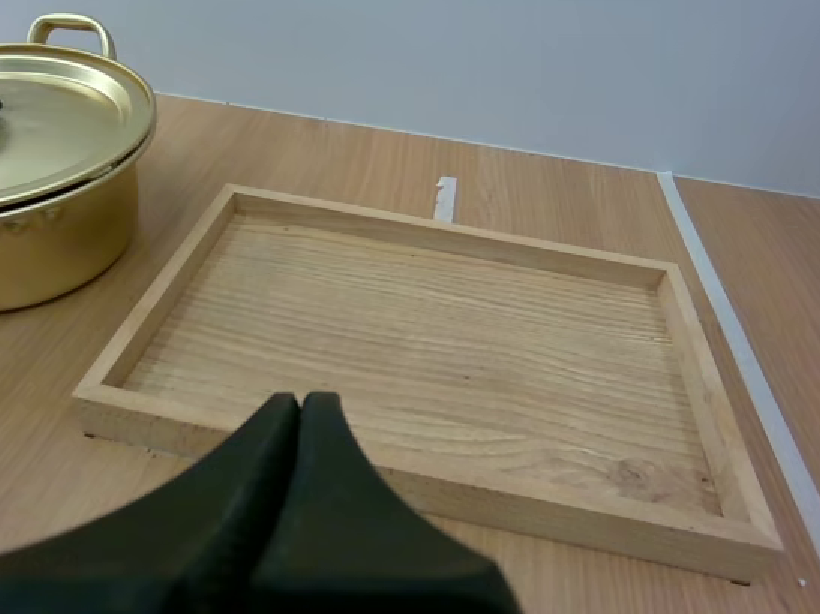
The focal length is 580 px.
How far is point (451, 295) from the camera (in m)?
0.305
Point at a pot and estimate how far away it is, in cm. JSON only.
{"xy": [6, 241], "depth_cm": 24.7}
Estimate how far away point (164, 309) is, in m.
0.271
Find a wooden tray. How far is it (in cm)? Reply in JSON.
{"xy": [396, 330], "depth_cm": 28.3}
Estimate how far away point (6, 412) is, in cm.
23.9
